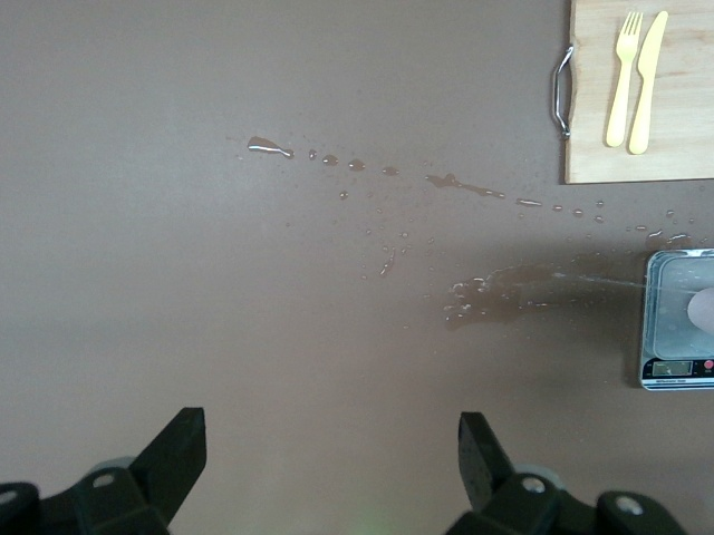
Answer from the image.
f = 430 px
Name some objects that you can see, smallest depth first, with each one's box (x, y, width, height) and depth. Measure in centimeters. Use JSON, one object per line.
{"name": "yellow fork", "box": [606, 12, 37, 135], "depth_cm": 54.1}
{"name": "yellow knife", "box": [629, 11, 39, 144], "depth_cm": 54.2}
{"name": "wooden cutting board", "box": [566, 0, 148, 184], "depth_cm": 56.2}
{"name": "digital kitchen scale", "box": [640, 250, 74, 140], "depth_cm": 58.4}

